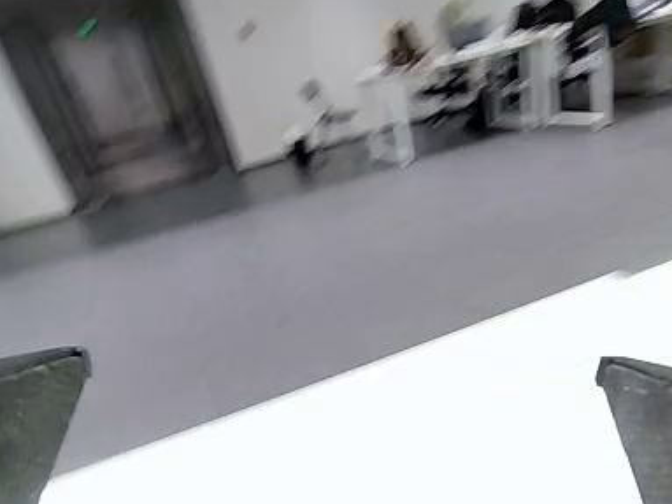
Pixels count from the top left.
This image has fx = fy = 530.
Of the spot at (502, 427) and the spot at (606, 313), nearest the camera position is the spot at (502, 427).
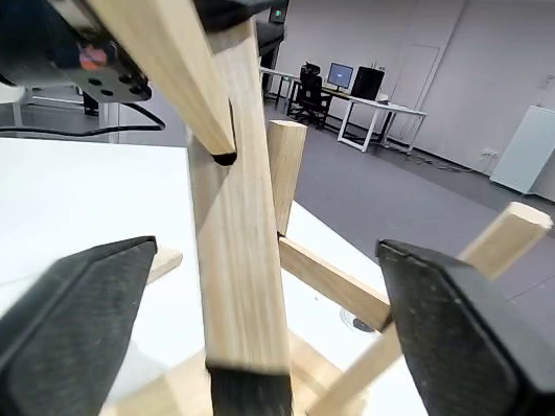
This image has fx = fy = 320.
Of the spot at (225, 165) and the spot at (85, 349), nearest the camera position is the spot at (85, 349).
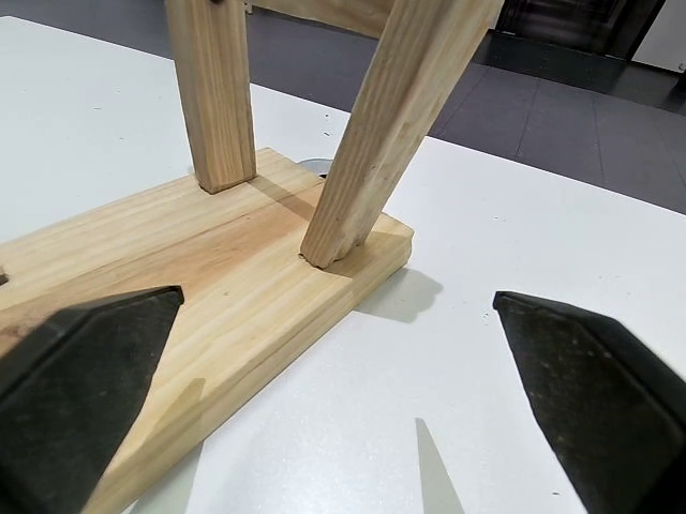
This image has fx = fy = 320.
Of the spot at (279, 397) and the spot at (147, 237), nearest the camera position is the spot at (279, 397).
